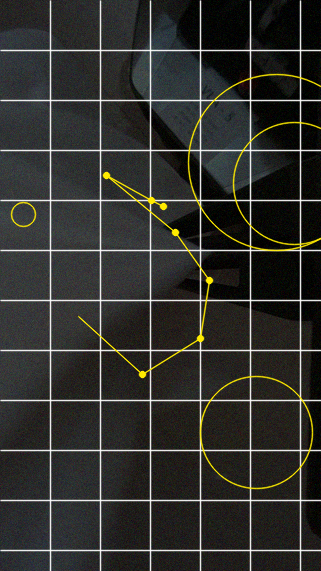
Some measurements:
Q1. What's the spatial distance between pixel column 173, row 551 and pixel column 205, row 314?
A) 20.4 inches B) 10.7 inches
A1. A

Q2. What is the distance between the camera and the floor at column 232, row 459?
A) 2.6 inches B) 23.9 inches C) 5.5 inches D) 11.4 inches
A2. B

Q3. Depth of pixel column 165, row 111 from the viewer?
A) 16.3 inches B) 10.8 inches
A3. A

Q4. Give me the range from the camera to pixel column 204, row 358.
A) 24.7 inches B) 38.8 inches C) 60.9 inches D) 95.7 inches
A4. A

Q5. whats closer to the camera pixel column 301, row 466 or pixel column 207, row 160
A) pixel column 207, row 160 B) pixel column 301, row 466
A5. A

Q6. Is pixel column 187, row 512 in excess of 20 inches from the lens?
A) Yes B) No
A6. A

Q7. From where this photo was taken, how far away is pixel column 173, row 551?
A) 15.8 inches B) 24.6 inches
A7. B

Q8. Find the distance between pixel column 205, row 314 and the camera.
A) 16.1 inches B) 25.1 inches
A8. B

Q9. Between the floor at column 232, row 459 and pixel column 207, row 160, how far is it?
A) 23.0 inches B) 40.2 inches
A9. A

